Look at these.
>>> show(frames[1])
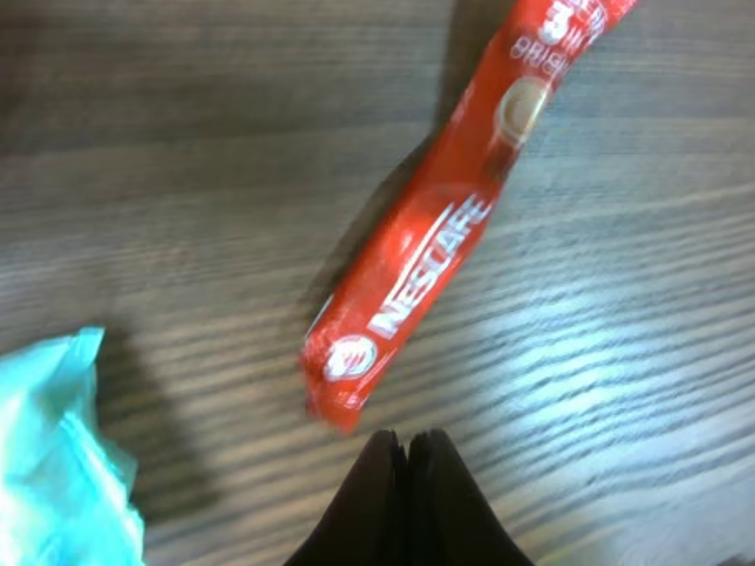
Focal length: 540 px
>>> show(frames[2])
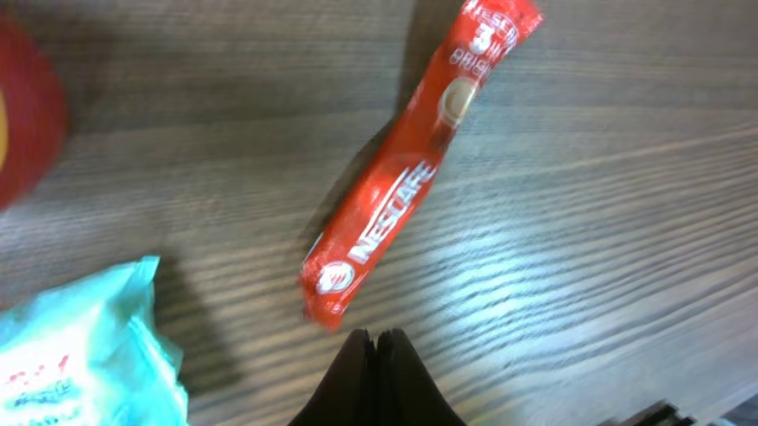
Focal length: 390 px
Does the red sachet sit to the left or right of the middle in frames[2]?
right
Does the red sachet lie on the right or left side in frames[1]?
right
